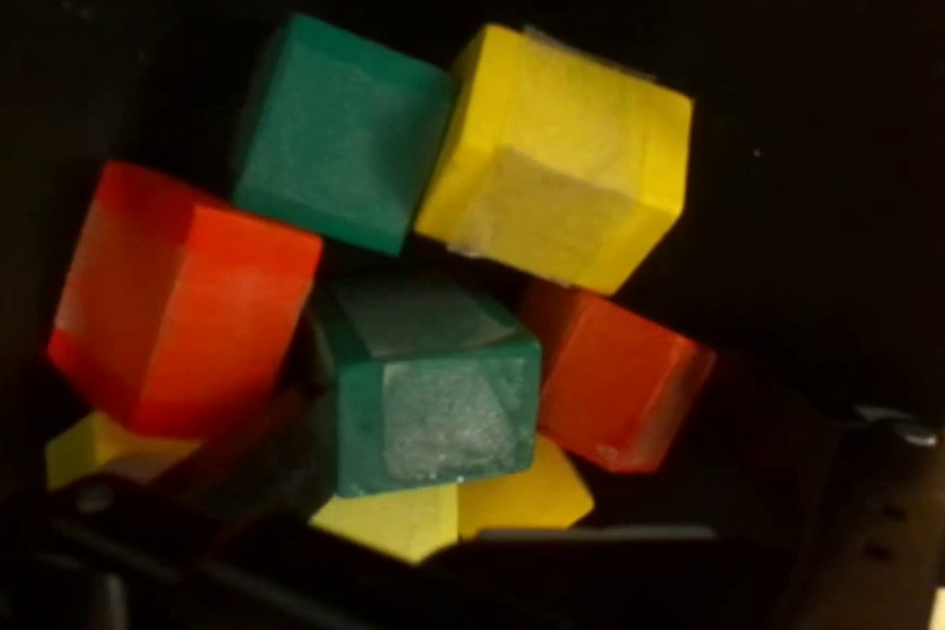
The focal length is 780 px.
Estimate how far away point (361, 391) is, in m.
0.13
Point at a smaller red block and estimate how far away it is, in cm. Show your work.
Pixel: (625, 379)
Edges: (564, 449), (630, 310)
Apparent size = sqrt((630 - 564)^2 + (449 - 310)^2) = 154 px
Actual size ≈ 3.0 cm
Depth = focal length * actual size / apparent size = 780 * 3.0 / 154 = 15.2 cm
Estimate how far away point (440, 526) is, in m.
0.14
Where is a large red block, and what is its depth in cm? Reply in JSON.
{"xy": [187, 304], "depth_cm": 12.2}
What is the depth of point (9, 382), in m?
0.13
